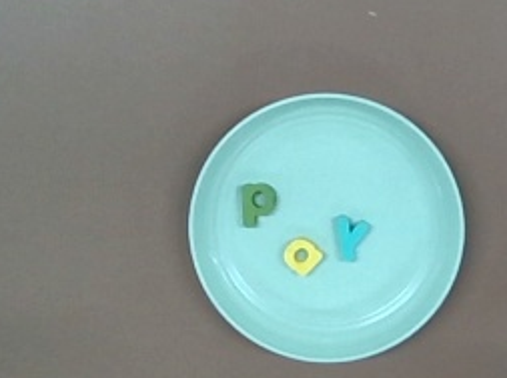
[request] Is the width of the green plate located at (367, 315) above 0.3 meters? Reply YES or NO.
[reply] NO
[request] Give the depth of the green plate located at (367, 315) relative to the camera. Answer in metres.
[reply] 0.590 meters from the camera.
